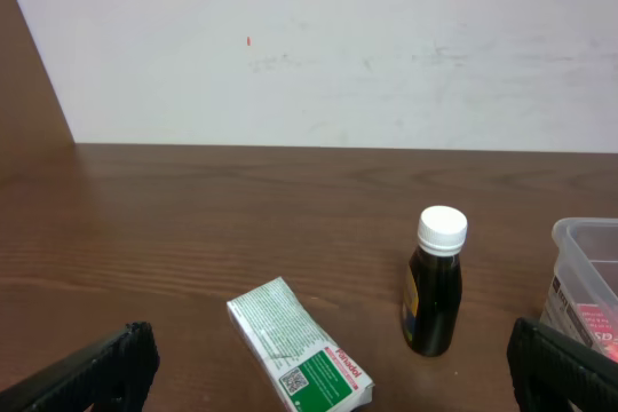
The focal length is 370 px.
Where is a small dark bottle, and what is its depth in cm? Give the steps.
Pixel: (433, 282)
Opposite edges: (405, 278), (461, 282)
Size in pixels = √((461 - 405)² + (282 - 278)²) = 56 px
Real size ≈ 3.7 cm
Distance = focal length · real size / size in pixels = 370 · 3.7 / 56 = 24.4 cm
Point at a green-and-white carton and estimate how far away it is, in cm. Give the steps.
Pixel: (322, 383)
Opposite edges: (267, 371), (326, 335)
Size in pixels = √((326 - 267)² + (371 - 335)²) = 69 px
Real size ≈ 4.5 cm
Distance = focal length · real size / size in pixels = 370 · 4.5 / 69 = 24.1 cm
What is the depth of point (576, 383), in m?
0.065
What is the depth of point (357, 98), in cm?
56.3
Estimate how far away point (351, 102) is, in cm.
56.7
